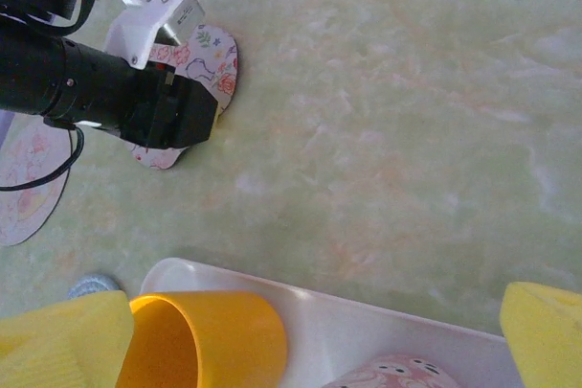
Input: In the camera image, which way does the gripper travel when it goes straight from the pink cup near (392, 374) over to the yellow cup near (211, 340): left or right?
Output: left
Input: Could the gripper sweep through the whole left half of the photo and hit the pink cup near (392, 374)?
Output: no
